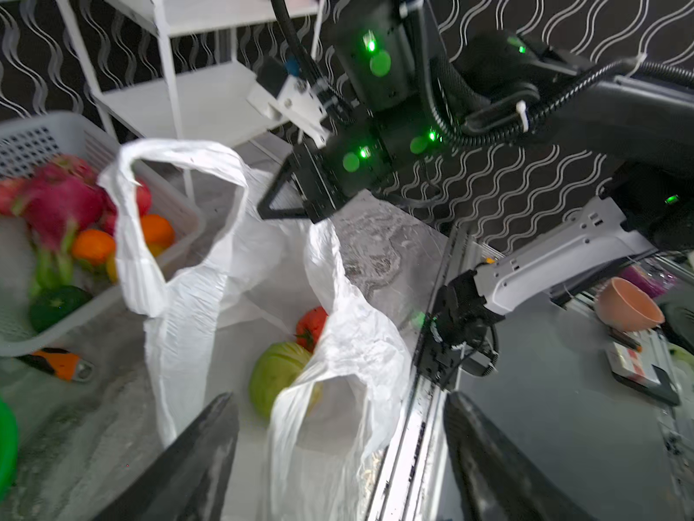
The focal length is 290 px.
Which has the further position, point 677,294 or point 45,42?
point 677,294

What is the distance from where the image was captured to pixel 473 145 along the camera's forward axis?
22.6cm

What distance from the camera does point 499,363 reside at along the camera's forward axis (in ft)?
1.911

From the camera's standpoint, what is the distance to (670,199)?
0.288m

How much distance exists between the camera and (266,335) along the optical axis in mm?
485

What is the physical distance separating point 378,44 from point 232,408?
21.0 centimetres

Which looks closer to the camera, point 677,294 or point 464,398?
point 464,398

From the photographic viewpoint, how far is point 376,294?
591mm

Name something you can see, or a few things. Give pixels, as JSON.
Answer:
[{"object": "pale green cabbage", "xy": [277, 379]}, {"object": "red round vegetable", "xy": [312, 321]}]

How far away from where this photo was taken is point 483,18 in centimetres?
47.9

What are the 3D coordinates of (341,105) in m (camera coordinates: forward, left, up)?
(0.262, 0.006, 0.134)

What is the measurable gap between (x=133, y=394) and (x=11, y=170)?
0.405 metres

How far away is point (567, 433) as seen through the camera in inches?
21.31

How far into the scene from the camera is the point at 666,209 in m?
0.292

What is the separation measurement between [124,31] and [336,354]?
2.281 ft

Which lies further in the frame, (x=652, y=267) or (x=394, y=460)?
(x=652, y=267)

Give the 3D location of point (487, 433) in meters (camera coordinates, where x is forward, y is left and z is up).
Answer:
(0.075, -0.035, -0.040)

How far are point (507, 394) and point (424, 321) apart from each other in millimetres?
185
